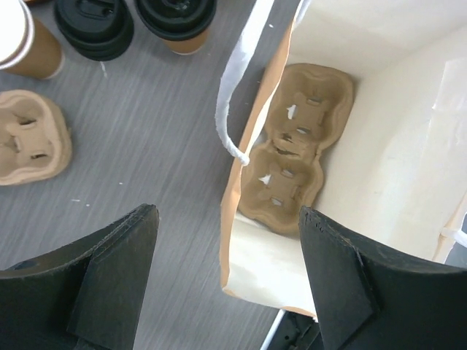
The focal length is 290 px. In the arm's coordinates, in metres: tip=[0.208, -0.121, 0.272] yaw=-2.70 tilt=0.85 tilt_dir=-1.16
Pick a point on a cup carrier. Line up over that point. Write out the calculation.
Cup carrier: at (295, 146)
Going straight down, the gripper lands at: (227, 211)
Offset right in the image ≈ 0.090 m
Offset up in the image ≈ 0.050 m
Image right, in the arm's axes = (cos(yaw), sin(yaw)) = (cos(-2.70), sin(-2.70)) = (-0.904, -0.427)
Image up, in the arm's axes = (-sin(yaw), cos(yaw)) = (0.427, -0.904)
Move = offset right × image right + offset up × image up = 0.090 × (-0.904, -0.427) + 0.050 × (0.427, -0.904) = (-0.060, -0.084) m
New position = tip + move = (0.208, -0.121) + (-0.060, -0.084) = (0.148, -0.205) m
Distance to move = √((-0.060)² + (-0.084)²) = 0.103 m
Already lined up (within 0.02 m)? 0.103 ≥ 0.02, so no
